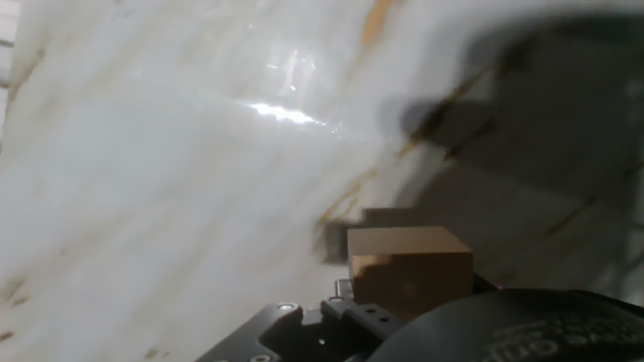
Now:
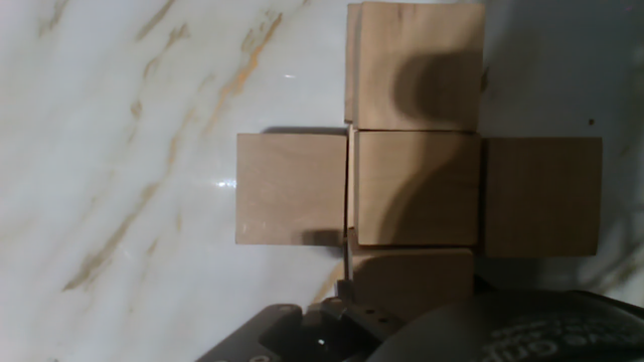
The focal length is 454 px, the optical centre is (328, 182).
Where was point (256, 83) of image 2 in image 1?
out of view
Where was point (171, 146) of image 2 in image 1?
out of view
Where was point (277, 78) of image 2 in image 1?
out of view
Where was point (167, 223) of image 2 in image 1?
out of view
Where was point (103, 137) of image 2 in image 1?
out of view
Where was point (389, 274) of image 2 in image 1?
moved
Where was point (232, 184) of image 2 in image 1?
out of view
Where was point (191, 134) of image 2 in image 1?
out of view
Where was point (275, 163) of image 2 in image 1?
out of view
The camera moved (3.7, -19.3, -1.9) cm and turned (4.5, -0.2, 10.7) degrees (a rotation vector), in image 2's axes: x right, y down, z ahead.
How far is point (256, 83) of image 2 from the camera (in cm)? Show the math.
Same point in image 1: out of view, so can't triangulate
Estimated depth ≈ 29.0 cm
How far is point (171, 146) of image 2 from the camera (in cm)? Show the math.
Same point in image 1: out of view, so can't triangulate
Estimated depth ≈ 29.4 cm
